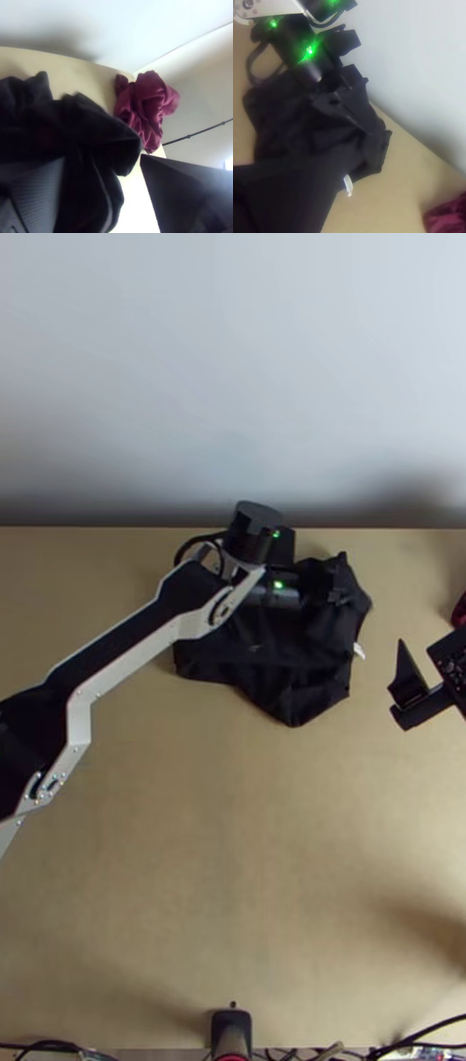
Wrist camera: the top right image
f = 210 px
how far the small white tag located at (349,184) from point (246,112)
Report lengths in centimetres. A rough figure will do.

25 centimetres

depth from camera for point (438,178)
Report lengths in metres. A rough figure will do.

0.45 metres

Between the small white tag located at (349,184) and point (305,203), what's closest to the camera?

point (305,203)

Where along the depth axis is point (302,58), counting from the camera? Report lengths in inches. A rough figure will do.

9 inches

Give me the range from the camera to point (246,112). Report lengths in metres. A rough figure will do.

0.39 metres

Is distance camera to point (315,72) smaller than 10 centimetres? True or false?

false

